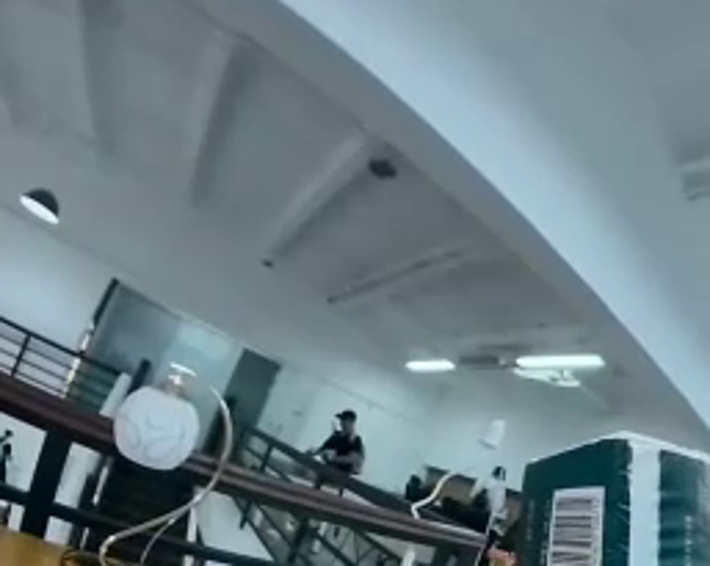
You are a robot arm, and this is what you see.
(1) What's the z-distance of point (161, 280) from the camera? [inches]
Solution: 230.6 inches
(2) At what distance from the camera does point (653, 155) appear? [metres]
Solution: 2.142 metres
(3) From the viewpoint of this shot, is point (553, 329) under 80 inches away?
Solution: no
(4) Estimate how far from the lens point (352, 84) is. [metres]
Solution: 1.408 metres
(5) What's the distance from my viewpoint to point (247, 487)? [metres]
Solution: 0.981 metres
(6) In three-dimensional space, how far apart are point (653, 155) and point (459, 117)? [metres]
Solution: 1.515 metres
